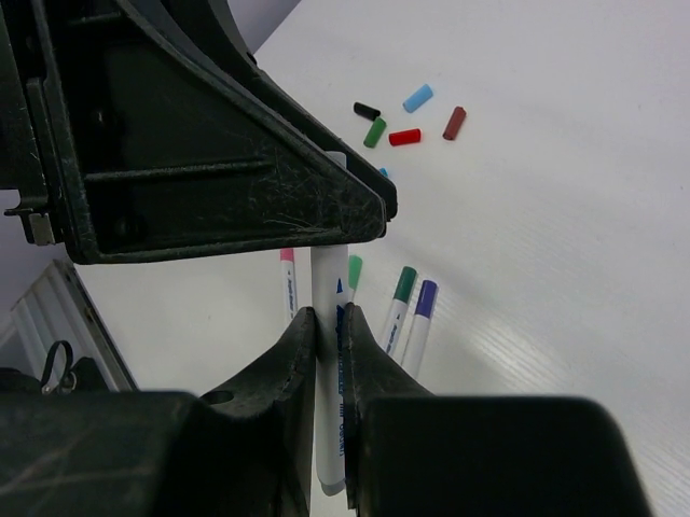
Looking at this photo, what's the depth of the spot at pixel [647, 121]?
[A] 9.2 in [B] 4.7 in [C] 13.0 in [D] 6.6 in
[C] 13.0 in
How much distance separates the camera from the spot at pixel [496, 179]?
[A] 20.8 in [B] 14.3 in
[B] 14.3 in
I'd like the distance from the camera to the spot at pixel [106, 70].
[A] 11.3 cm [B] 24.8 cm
[A] 11.3 cm
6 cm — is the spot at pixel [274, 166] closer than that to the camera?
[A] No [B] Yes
[A] No
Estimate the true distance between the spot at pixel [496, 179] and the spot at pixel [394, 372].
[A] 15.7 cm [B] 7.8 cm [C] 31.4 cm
[C] 31.4 cm
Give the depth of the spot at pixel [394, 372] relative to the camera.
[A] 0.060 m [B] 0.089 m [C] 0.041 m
[B] 0.089 m
